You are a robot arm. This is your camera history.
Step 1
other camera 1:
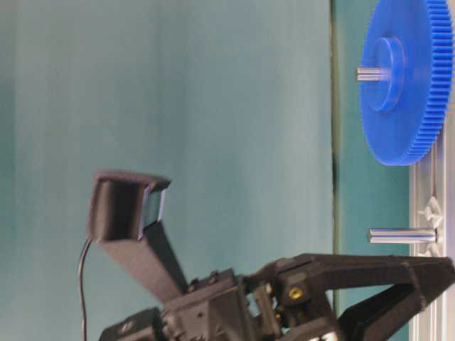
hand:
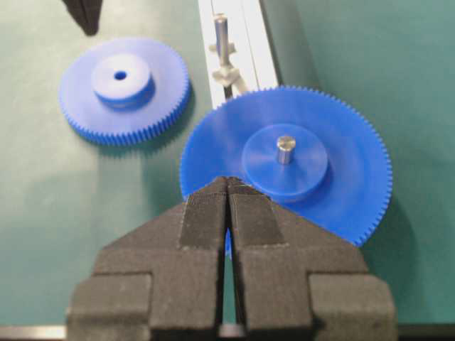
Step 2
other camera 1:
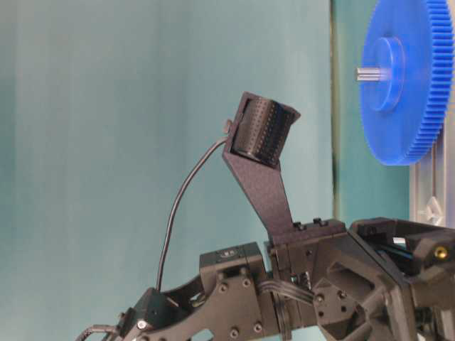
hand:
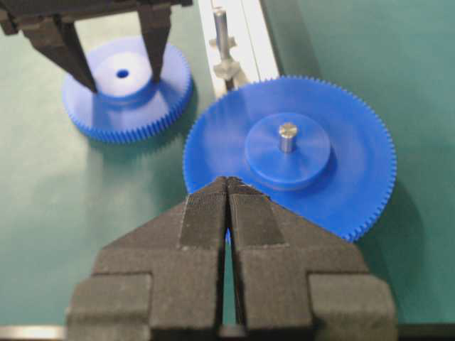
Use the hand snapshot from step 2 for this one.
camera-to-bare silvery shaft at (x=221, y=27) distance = 390 mm.
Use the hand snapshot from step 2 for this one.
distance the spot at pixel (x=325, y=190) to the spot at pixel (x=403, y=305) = 96 mm.
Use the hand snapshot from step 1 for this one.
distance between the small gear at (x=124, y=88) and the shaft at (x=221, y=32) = 99 mm.
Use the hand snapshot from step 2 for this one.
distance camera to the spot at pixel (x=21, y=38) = 500 mm.
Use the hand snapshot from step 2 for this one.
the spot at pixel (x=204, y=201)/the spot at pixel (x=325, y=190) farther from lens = The spot at pixel (x=325, y=190).
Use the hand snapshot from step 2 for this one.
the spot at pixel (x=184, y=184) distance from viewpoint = 386 mm.
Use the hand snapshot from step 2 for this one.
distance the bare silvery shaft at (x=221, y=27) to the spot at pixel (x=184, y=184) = 136 mm.
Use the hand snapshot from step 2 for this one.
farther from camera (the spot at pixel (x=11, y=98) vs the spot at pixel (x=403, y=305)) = The spot at pixel (x=11, y=98).
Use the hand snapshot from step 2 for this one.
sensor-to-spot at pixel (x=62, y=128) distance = 429 mm.
